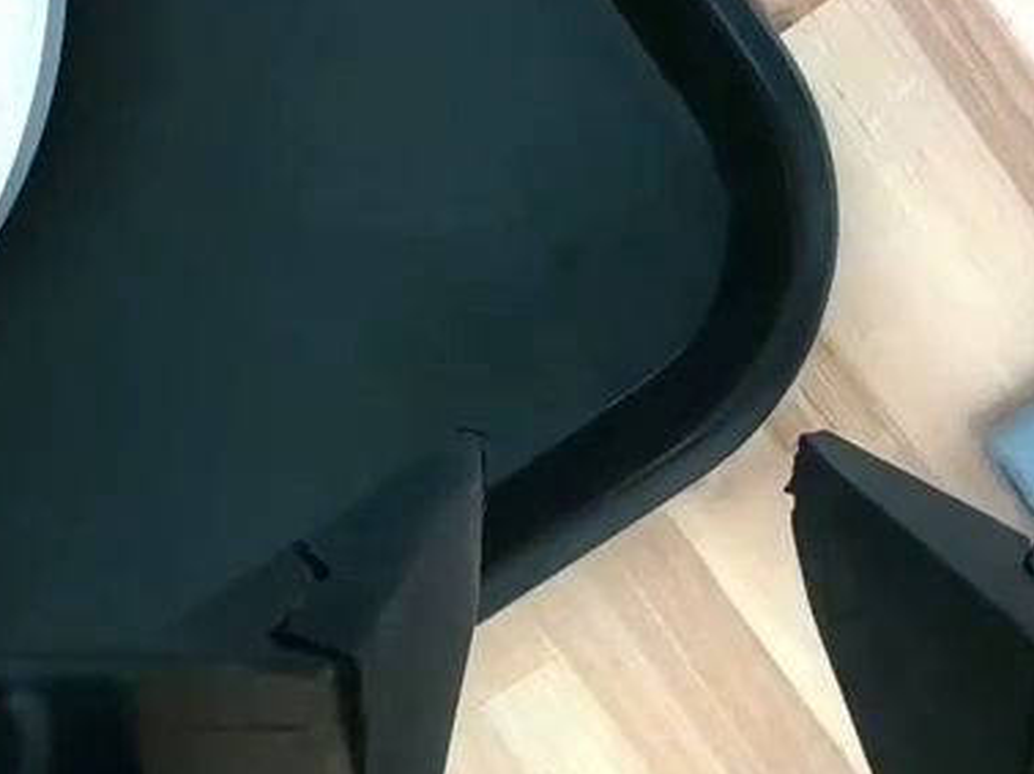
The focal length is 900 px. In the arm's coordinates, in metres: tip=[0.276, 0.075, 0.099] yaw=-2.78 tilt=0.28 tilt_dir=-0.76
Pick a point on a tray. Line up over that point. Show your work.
Tray: at (422, 209)
Where the gripper would land: (674, 365)
Offset right in the image ≈ -0.062 m
Offset up in the image ≈ 0.037 m
Image right, in the arm's axes = (cos(yaw), sin(yaw)) = (cos(-2.78), sin(-2.78)) = (-0.935, -0.354)
Image up, in the arm's axes = (-sin(yaw), cos(yaw)) = (0.354, -0.935)
Move = offset right * image right + offset up * image up = -0.062 * (-0.935, -0.354) + 0.037 * (0.354, -0.935) = (0.071, -0.013) m
Goal = tip + move = (0.276, 0.075) + (0.071, -0.013) = (0.347, 0.062) m
Distance to move = sqrt(0.071^2 + (-0.013)^2) = 0.072 m
Lined up before the move (within 0.02 m)? 0.072 >= 0.02, so no
